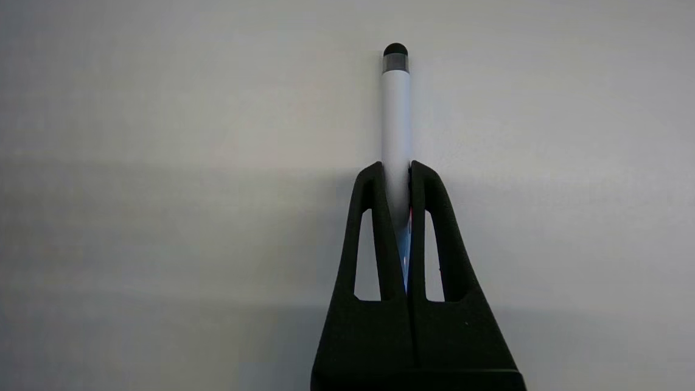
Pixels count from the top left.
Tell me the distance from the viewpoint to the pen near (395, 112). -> Maybe 6.1 inches.
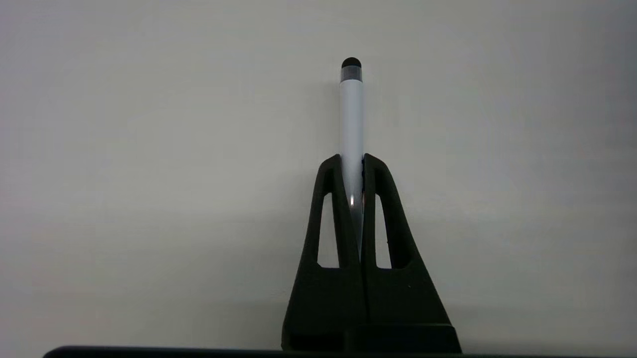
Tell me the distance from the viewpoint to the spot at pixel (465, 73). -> Maybe 7.1 inches.
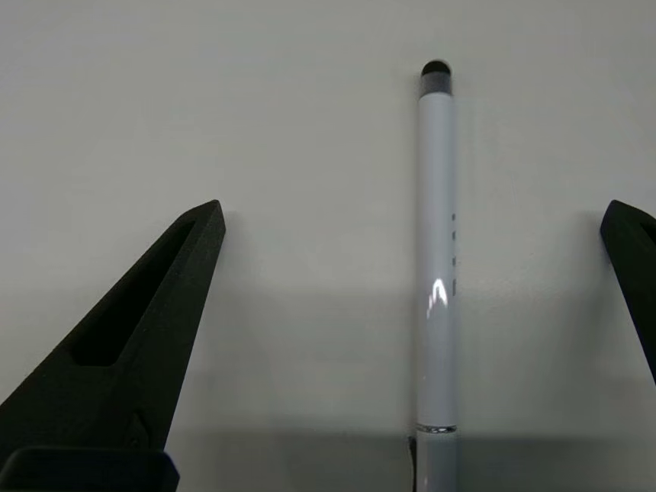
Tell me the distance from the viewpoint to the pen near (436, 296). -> Maybe 5.5 inches.
